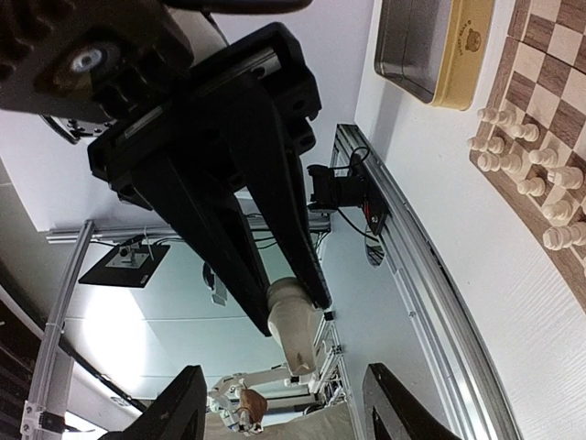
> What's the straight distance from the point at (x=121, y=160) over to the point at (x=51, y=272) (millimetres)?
1936 millimetres.
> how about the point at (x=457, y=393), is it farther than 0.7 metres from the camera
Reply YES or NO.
NO.
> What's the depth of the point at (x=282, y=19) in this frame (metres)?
0.544 metres.
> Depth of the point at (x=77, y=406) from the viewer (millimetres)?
2325 millimetres.
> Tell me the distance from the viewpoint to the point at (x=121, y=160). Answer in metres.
0.109 metres.
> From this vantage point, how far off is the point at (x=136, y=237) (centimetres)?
88.0 centimetres.
